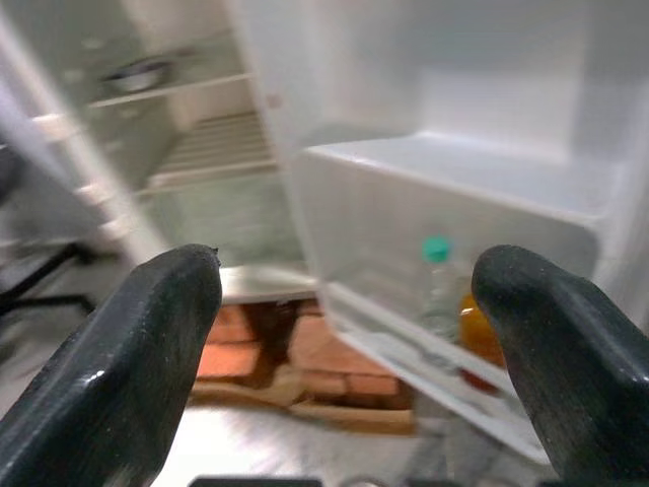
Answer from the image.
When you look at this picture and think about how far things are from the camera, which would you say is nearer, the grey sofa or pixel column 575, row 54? Not in the image
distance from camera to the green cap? 46.0 cm
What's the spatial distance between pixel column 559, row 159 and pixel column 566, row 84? 6.0 cm
